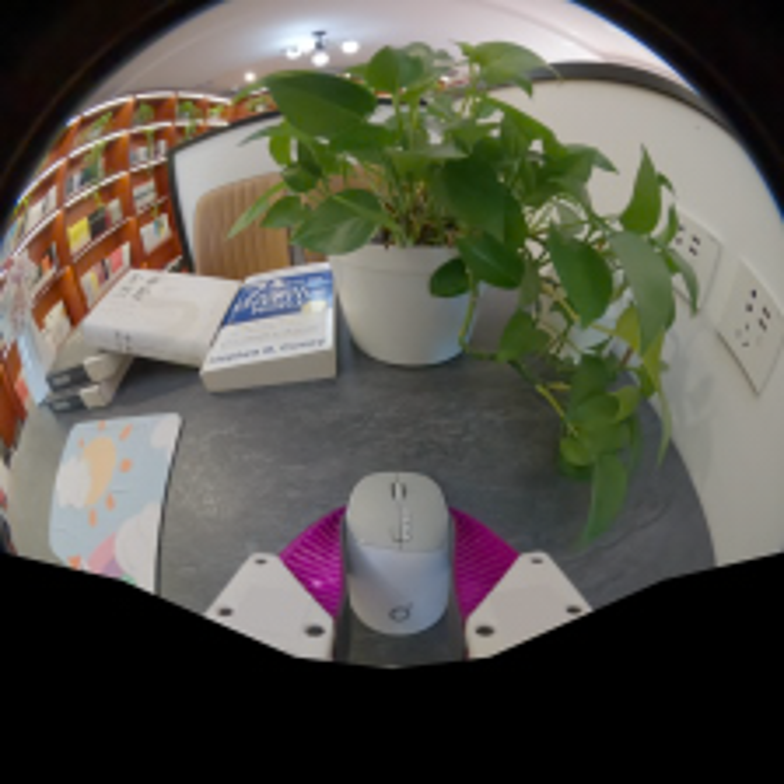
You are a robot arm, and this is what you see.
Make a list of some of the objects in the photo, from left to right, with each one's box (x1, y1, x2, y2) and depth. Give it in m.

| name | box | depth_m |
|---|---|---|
| white book | [80, 270, 238, 368] | 0.270 |
| wooden chair | [192, 172, 290, 280] | 0.993 |
| blue and white book | [200, 262, 336, 392] | 0.299 |

